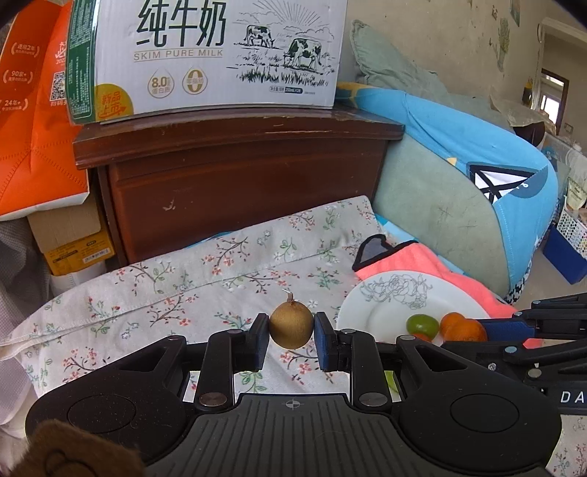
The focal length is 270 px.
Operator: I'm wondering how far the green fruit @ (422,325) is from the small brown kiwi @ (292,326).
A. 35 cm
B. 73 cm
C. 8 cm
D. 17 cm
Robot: D
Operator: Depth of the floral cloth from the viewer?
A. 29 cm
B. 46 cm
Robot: A
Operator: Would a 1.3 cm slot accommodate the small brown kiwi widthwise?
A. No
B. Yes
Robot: A
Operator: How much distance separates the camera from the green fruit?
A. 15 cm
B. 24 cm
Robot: B
